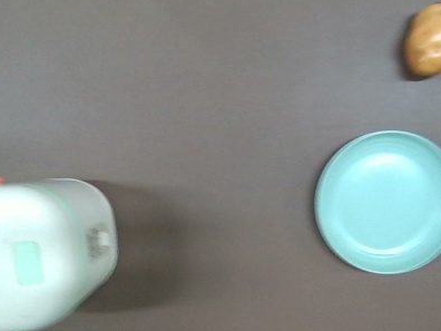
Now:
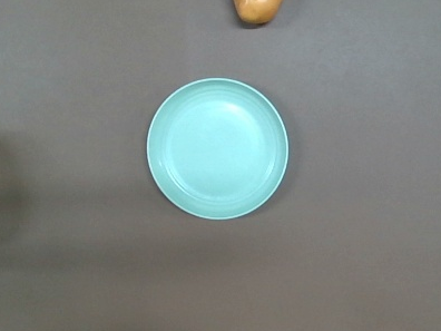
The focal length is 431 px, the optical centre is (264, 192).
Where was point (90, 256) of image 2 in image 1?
[247, 315]
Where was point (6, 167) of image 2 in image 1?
[166, 224]
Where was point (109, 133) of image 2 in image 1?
[273, 187]
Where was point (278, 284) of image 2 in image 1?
out of view
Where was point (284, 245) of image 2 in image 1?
out of view
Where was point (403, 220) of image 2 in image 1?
out of view
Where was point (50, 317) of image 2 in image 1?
out of view
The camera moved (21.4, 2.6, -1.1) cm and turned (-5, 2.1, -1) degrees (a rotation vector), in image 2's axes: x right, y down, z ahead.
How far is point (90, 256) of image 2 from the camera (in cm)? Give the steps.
In image 1: (247, 315)
Lens distortion: small
Corrected for the turn = (247, 315) rotated by (5, -2.1, 1) degrees = (230, 275)
Parallax in x = 230 - 90 = 140 px
Pixels from centre = 230 - 264 = -34 px
Depth = (focal length · move right - pixels from centre · move ahead) / parallax = (431 · 21.4 - (-34) · (-1.1)) / 140 = (9223.4 - 37.4) / 140 = 9186 / 140 = 65.6 cm
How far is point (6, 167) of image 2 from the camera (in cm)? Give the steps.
In image 1: (166, 224)
Lens distortion: small
Corrected for the turn = (166, 224) rotated by (5, -2.1, 1) degrees = (149, 185)
Parallax in x = 149 - 6 = 143 px
Pixels from centre = 149 - 264 = -115 px
Depth = (focal length · move right - pixels from centre · move ahead) / parallax = (431 · 21.4 - (-115) · (-1.1)) / 143 = (9223.4 - 126.5) / 143 = 9096.9 / 143 = 63.6 cm
